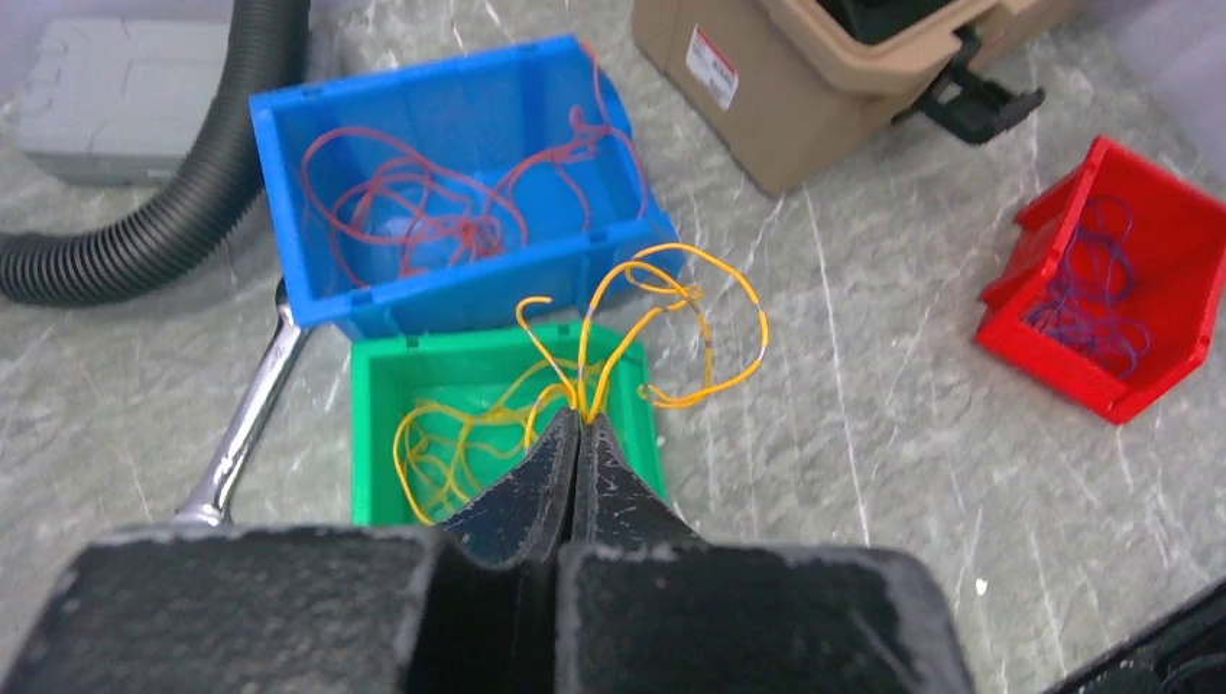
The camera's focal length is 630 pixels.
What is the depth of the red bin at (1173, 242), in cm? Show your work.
True size ≈ 18.5 cm
Edges: (1053, 388), (1174, 176)
Apparent size = √((1174 − 1053)² + (388 − 176)²) = 244 px
Depth = focal length × true size / apparent size = 630 × 18.5 / 244 = 47.8 cm
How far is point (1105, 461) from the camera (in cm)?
46.9
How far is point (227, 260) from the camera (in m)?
0.45
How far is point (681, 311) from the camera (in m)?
0.47
